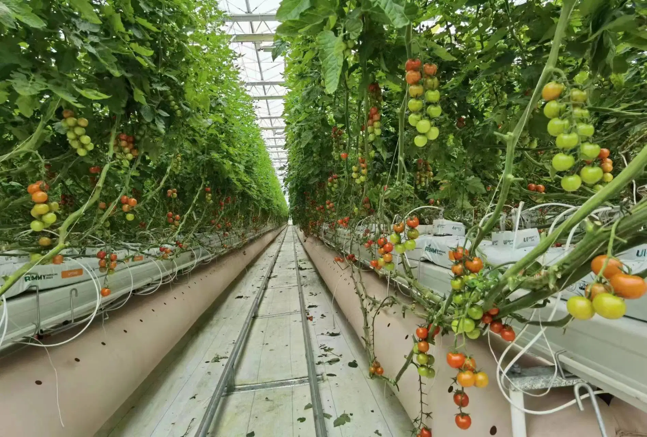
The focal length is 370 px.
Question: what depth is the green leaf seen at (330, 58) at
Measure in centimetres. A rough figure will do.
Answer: 101

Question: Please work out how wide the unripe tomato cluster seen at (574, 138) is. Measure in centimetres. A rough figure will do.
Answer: 9

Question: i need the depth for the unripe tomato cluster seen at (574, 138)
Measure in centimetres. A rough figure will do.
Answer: 76

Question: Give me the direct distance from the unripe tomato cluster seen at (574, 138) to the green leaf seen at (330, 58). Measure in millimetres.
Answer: 614

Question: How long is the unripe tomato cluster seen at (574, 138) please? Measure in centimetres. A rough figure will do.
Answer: 25

